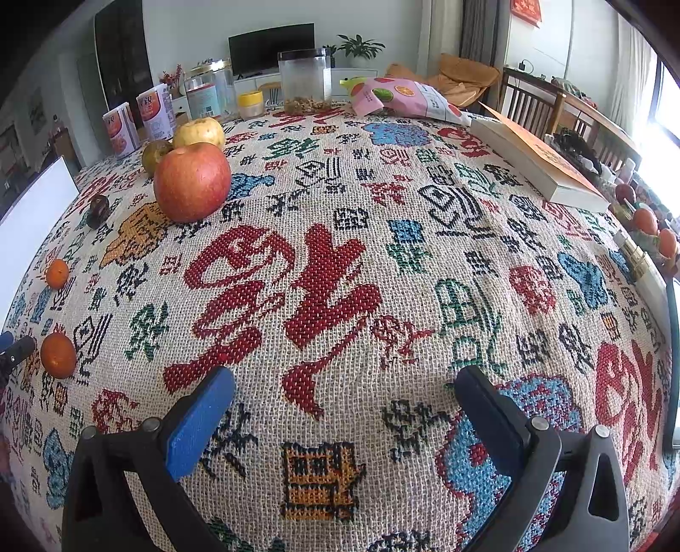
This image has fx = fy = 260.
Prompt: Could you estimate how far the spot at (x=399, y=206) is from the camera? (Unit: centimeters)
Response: 17.5 centimeters

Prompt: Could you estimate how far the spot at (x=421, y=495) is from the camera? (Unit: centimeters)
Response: 7.6 centimeters

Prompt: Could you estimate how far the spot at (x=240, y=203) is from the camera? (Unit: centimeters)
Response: 17.7 centimeters

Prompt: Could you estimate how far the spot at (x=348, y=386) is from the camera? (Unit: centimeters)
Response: 10.6 centimeters

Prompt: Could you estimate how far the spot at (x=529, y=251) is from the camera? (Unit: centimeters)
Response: 15.6 centimeters

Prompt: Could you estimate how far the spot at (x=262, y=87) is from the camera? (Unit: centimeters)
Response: 178.5 centimeters

